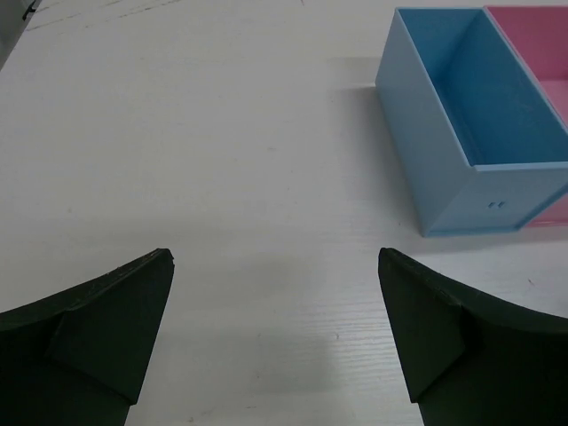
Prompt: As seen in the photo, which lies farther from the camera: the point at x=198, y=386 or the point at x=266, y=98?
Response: The point at x=266, y=98

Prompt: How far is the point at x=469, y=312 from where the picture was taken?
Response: About 7.8 cm

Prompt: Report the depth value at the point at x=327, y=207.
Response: About 25.0 cm

